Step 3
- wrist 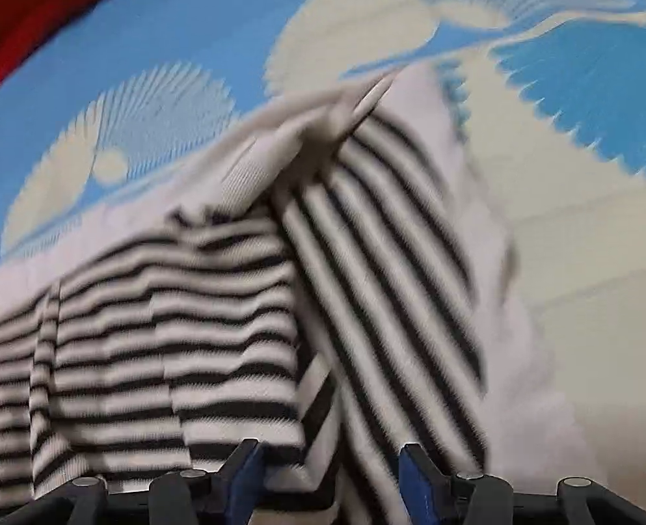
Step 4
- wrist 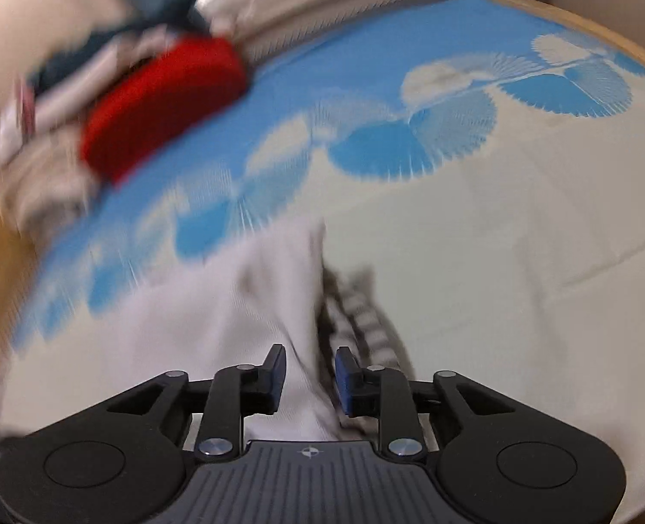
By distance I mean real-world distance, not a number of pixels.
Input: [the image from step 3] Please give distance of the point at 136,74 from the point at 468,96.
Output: 31.8 centimetres
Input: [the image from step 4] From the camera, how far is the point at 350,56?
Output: 69.8 centimetres
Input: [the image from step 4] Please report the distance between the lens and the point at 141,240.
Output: 59.5 centimetres
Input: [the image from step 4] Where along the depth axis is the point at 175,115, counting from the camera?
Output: 80.1 centimetres
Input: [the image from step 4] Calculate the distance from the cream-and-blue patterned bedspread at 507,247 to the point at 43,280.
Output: 134.7 centimetres
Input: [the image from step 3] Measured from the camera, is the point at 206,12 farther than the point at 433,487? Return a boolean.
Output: true
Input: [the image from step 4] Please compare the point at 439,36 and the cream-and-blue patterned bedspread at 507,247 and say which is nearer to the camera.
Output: the cream-and-blue patterned bedspread at 507,247
